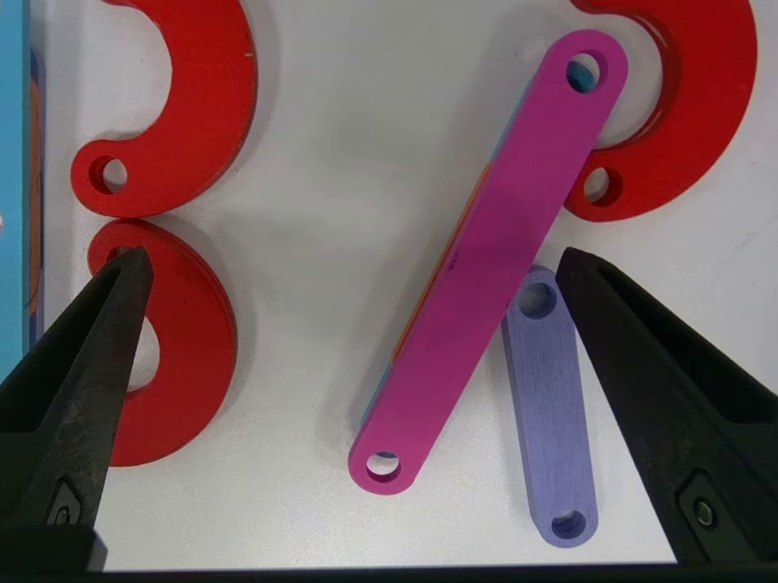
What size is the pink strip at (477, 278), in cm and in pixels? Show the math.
Real span ≈ 12.9 cm
Edge pixels: (368, 491), (603, 34)
Span in the image = √((603 - 368)² + (491 - 34)²) = 514 px
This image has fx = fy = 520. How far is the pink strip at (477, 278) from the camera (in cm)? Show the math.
Distance from the camera = focal length × real span / span in the image = 520 × 12.9 / 514 = 13.1 cm
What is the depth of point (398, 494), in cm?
16.0
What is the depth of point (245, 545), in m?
0.164
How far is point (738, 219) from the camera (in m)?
0.140
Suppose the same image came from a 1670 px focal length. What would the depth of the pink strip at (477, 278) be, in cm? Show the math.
Distance from the camera = focal length × real span / span in the image = 1670 × 12.9 / 514 = 41.9 cm
